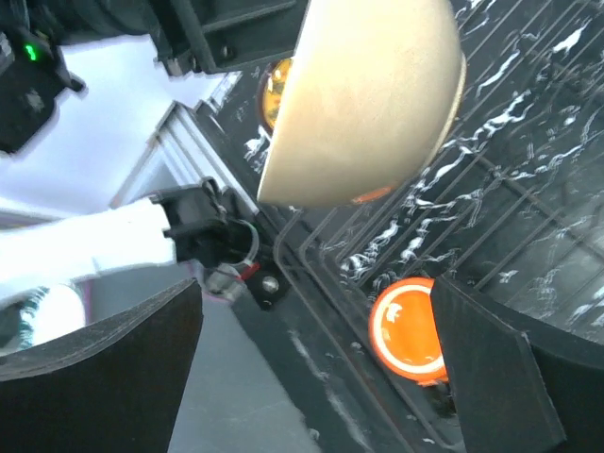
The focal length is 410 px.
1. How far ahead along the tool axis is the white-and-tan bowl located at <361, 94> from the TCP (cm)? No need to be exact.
3 cm
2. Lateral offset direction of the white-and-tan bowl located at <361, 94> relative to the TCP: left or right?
right
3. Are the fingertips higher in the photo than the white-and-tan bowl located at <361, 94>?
no
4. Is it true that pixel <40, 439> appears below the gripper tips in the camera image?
yes
